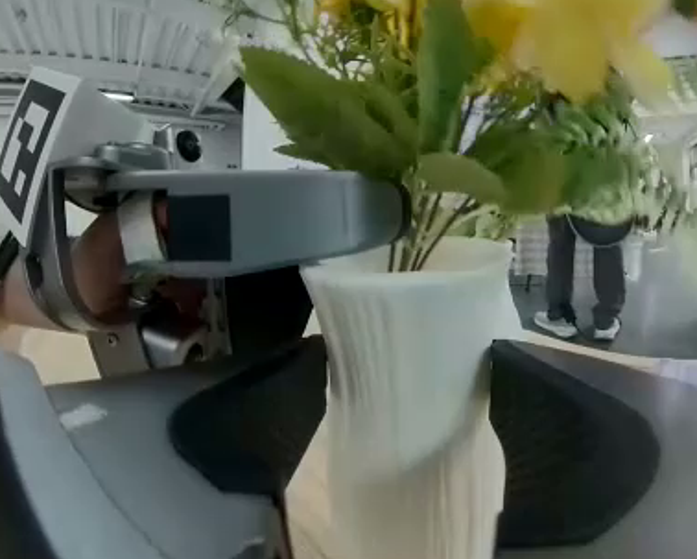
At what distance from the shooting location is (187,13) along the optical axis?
1.71m

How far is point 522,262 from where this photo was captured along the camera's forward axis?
169.2cm

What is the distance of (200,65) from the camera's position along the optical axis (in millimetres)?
2918

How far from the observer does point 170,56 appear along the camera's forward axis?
259.0 cm

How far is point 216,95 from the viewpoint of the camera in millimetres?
3427

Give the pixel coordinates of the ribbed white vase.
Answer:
[393,342]
